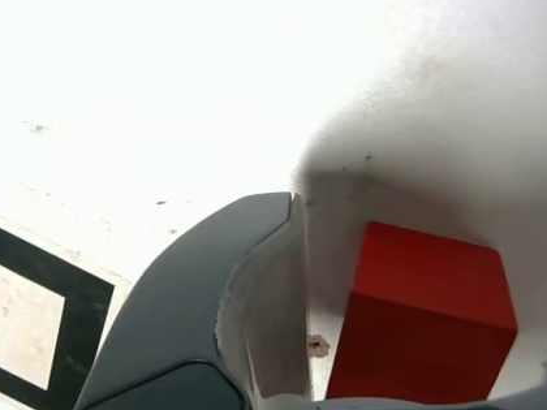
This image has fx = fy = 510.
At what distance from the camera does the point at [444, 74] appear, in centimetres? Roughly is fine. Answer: approximately 13 centimetres
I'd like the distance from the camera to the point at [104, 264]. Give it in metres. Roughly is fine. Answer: approximately 0.19 metres
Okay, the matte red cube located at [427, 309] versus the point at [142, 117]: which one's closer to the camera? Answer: the matte red cube located at [427, 309]
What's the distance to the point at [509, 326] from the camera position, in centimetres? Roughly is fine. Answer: approximately 12 centimetres
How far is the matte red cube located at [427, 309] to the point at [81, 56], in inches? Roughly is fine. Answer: approximately 5 inches
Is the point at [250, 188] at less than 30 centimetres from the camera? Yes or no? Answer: yes
